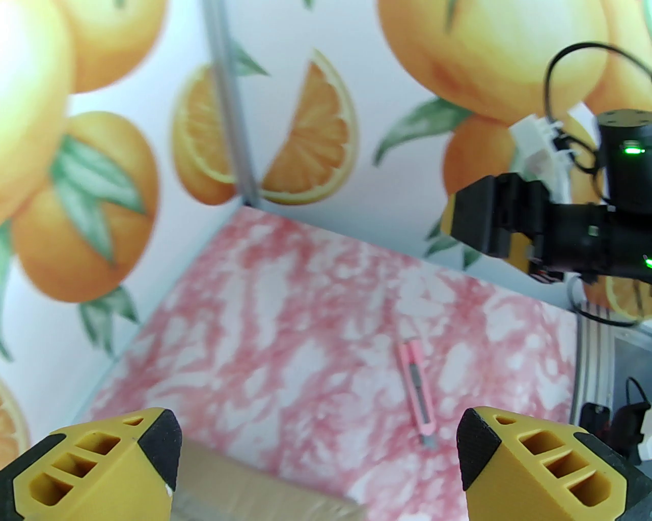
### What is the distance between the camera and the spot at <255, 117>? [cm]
~58 cm

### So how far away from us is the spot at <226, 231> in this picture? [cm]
~66 cm

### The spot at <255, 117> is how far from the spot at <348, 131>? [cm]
~18 cm

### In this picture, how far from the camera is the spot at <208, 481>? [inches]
~9 in

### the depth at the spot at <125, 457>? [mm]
~60 mm

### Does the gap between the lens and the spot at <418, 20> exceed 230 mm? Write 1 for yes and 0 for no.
1

